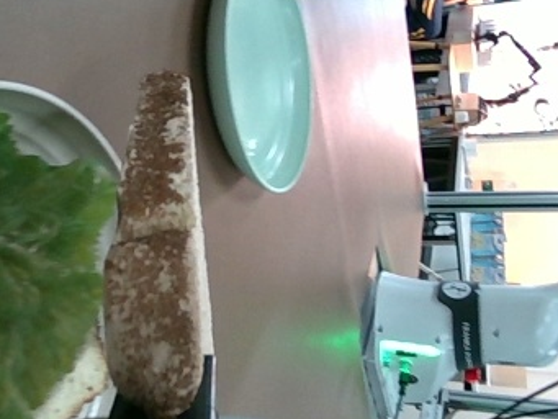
<question>please estimate depth for the point at (x=424, y=211)
Reply in plain English.</question>
<answer>The point at (x=424, y=211) is at a depth of 168 centimetres.</answer>
<question>Now find how far the point at (x=373, y=282) is from the point at (x=306, y=390). Reply in plain English.</question>
<answer>The distance from the point at (x=306, y=390) to the point at (x=373, y=282) is 35 centimetres.</answer>
<question>Depth reading at the point at (x=244, y=388)? Reply in plain English.</question>
<answer>The estimated depth of the point at (x=244, y=388) from the camera is 52 centimetres.</answer>
